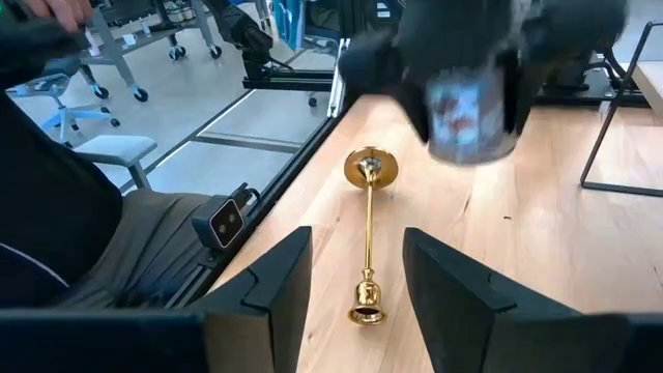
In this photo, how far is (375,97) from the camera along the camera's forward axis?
657mm

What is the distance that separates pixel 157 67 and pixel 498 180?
423.1cm

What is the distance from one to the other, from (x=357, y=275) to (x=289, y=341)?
0.887 ft

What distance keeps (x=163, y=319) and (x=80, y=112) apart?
3.447 meters

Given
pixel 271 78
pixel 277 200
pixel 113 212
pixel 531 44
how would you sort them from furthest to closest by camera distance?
1. pixel 271 78
2. pixel 113 212
3. pixel 277 200
4. pixel 531 44

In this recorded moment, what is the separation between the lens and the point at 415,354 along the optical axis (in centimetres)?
26.8

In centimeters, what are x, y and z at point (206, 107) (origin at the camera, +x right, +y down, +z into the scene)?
(-101.4, -63.8, 276.6)

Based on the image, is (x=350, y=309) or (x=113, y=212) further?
(x=113, y=212)

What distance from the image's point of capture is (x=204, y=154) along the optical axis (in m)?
2.162

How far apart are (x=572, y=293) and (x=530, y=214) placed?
0.328 ft

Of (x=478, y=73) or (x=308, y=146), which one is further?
(x=308, y=146)

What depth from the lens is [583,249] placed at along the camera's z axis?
32.5 cm

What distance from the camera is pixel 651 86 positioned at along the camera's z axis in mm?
279

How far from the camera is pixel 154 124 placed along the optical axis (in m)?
2.641

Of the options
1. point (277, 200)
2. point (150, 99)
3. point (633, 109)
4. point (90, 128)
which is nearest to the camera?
point (277, 200)

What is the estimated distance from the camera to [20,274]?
475mm

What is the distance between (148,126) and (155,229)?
2293mm

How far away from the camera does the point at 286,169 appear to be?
49.8cm

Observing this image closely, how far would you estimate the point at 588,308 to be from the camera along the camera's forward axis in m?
0.279

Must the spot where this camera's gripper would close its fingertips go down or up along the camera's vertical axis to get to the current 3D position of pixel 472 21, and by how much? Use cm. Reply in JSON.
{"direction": "up", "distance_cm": 11.1}

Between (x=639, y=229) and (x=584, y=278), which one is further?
(x=639, y=229)

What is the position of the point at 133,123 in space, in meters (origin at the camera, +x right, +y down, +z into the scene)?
(-1.598, -0.494, 2.717)

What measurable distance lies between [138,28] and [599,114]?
13.166ft

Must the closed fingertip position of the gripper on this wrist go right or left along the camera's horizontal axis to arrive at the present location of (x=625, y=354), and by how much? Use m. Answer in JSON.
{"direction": "right", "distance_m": 0.021}

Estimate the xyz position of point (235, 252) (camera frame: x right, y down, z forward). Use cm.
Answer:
(-10.8, 7.8, 38.6)

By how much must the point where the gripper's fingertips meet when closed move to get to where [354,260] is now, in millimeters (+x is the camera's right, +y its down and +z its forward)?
(16, 61, 242)

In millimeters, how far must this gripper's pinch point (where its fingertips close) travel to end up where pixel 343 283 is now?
236
